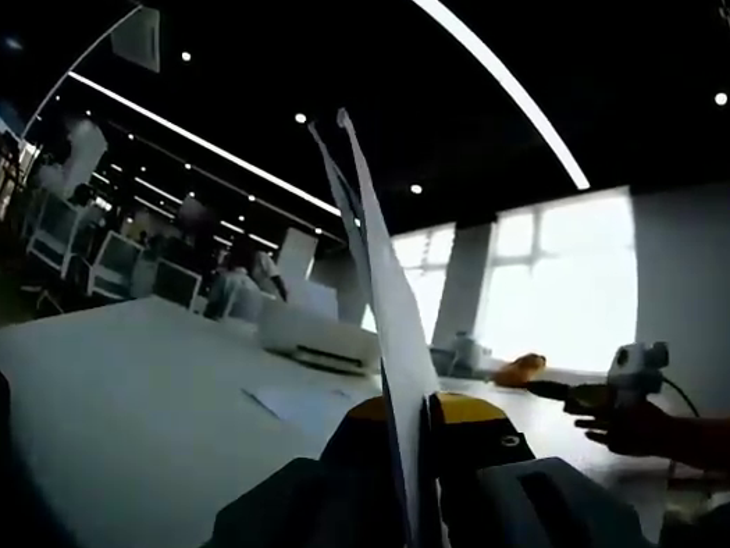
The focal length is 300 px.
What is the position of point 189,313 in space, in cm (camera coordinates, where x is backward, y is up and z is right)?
(-90.2, -14.5, -63.0)

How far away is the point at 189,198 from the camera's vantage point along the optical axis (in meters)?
2.67

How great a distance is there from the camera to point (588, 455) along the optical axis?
10.57 inches

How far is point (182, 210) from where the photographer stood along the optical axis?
102.94 inches

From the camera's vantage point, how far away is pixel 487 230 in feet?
10.97

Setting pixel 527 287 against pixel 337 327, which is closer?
pixel 337 327

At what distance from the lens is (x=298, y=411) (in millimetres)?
354

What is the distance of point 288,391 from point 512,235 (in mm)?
3156

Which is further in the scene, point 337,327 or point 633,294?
point 633,294

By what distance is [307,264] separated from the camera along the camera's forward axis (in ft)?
20.28

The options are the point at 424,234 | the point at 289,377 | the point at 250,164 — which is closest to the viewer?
the point at 289,377

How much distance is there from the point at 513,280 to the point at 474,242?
85.9 centimetres

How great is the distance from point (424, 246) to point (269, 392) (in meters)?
4.11

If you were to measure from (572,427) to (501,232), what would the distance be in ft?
9.93

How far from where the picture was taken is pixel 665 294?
1323 millimetres

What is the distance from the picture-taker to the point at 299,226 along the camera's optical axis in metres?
6.04

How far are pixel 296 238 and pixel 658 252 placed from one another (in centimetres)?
596.6

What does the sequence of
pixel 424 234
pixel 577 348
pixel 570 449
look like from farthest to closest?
pixel 424 234
pixel 577 348
pixel 570 449

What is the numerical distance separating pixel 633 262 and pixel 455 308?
206.6cm

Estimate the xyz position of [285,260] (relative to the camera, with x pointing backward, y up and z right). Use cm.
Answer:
(-587.0, 25.2, -163.3)

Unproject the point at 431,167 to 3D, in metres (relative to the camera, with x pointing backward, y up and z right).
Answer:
(-3.360, 1.304, 0.791)

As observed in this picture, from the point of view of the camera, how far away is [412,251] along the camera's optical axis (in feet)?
14.97

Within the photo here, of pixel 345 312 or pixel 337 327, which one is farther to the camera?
pixel 345 312
